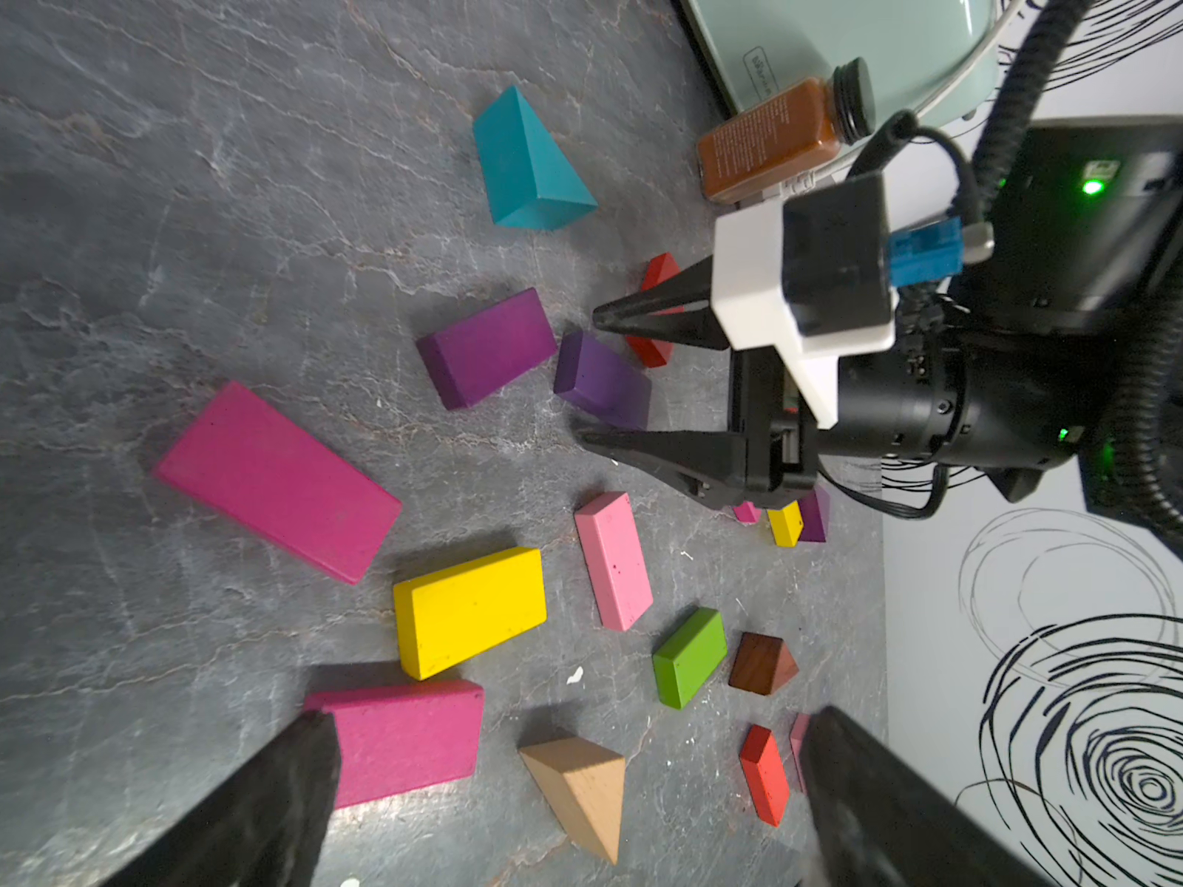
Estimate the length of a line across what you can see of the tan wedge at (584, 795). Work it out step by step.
True size ≈ 3.5 cm
Opposite edges: (554, 814), (625, 772)
Apparent size = √((625 − 554)² + (814 − 772)²) = 82 px
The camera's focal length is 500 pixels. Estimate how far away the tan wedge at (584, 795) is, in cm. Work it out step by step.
Depth = focal length × true size / apparent size = 500 × 3.5 / 82 = 21.3 cm
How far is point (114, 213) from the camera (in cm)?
13.0
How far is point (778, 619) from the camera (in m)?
0.426
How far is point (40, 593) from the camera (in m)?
0.116
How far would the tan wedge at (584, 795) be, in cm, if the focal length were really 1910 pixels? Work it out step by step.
Depth = focal length × true size / apparent size = 1910 × 3.5 / 82 = 81.5 cm
